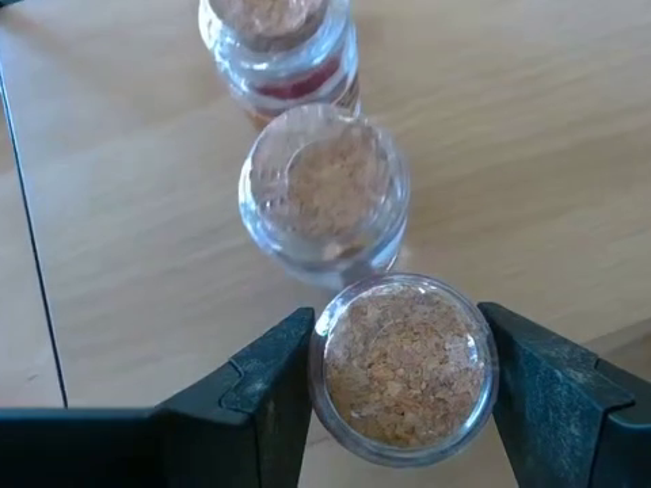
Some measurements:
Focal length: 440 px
Nearer to camera: the spot at pixel x=577, y=457, or the spot at pixel x=158, y=300? Use a full sentence. Measured from the camera, the closer of the spot at pixel x=577, y=457 and the spot at pixel x=158, y=300 is the spot at pixel x=577, y=457.
Quick one: depth of the spot at pixel x=41, y=213? Answer in m. Use a full sentence. The estimated depth of the spot at pixel x=41, y=213 from the camera is 0.166 m.
What's the camera's distance to the spot at pixel x=455, y=117? Answer in m. Use a full sentence. The range from the camera to the spot at pixel x=455, y=117 is 0.157 m.
What's the depth to the spot at pixel x=178, y=336? Answer in m. Use a full sentence. The spot at pixel x=178, y=336 is at a depth of 0.150 m.
